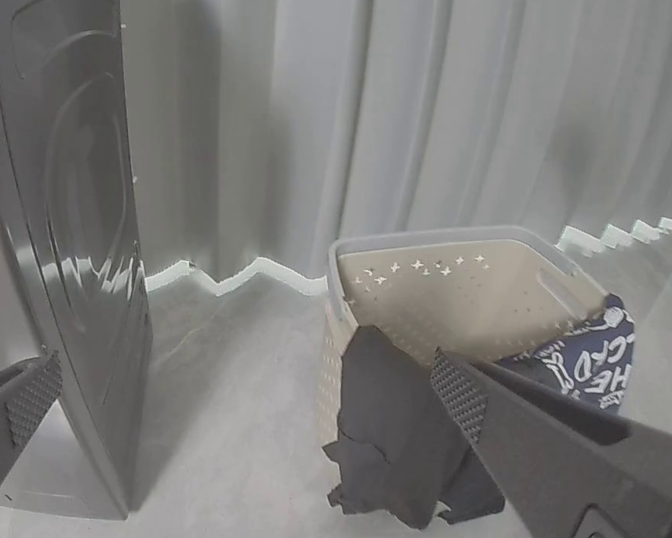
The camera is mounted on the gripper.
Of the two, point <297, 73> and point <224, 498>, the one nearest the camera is point <224, 498>.
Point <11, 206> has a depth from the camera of 0.190 metres.
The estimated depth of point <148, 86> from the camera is 0.627 metres.
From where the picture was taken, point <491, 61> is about 0.800 metres away.
